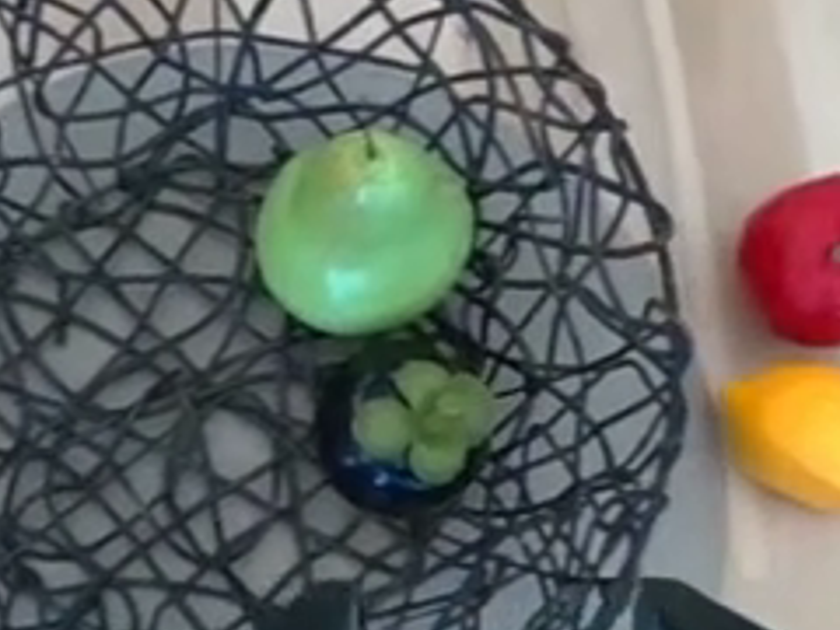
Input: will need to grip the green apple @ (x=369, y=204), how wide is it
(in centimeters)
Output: The green apple @ (x=369, y=204): about 7.9cm.
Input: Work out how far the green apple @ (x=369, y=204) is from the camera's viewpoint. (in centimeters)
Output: About 37.5cm.
